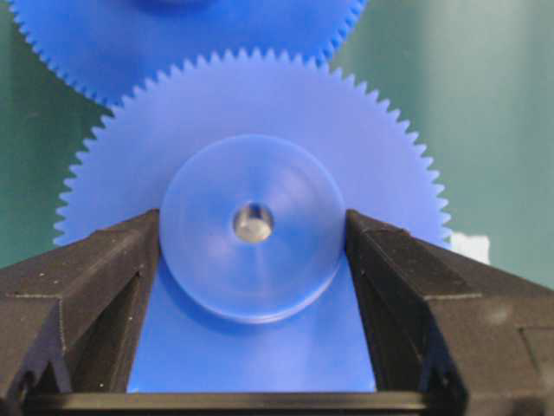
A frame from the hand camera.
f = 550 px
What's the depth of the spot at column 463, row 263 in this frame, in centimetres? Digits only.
11.4
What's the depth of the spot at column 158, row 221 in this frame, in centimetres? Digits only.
15.9
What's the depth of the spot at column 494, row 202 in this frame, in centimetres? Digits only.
23.7
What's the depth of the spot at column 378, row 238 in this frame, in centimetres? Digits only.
13.5
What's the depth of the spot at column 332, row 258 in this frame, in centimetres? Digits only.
15.9
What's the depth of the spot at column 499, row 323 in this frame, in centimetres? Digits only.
9.0
